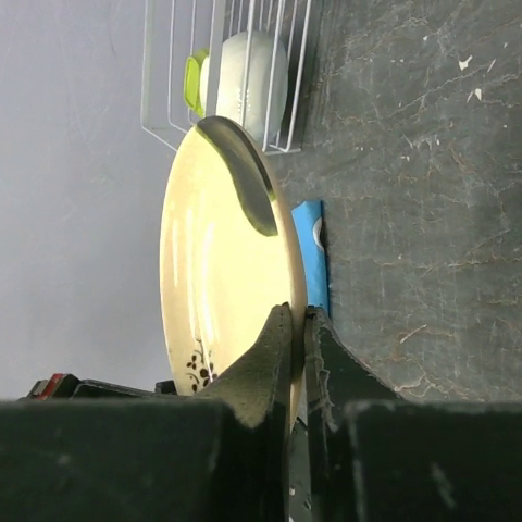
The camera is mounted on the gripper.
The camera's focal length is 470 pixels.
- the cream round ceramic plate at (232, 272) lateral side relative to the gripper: left
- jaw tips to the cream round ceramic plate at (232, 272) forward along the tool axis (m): 0.04
